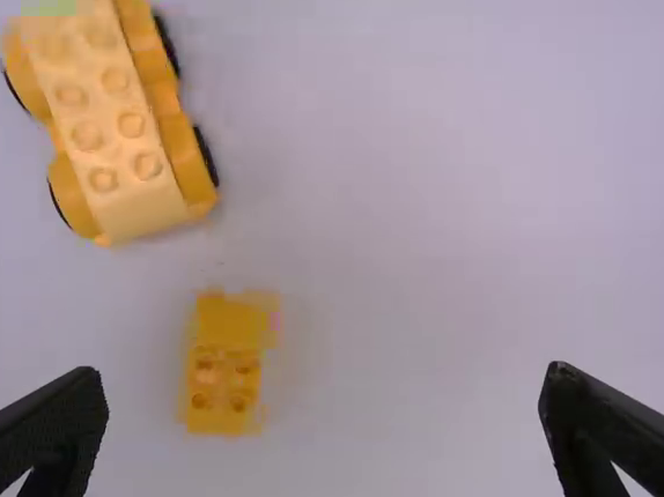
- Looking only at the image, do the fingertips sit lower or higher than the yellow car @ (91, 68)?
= lower
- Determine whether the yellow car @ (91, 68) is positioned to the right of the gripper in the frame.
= no
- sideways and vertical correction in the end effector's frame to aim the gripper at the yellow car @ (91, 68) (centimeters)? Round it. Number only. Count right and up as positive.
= [-8, 5]
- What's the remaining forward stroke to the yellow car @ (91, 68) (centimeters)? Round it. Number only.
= 10
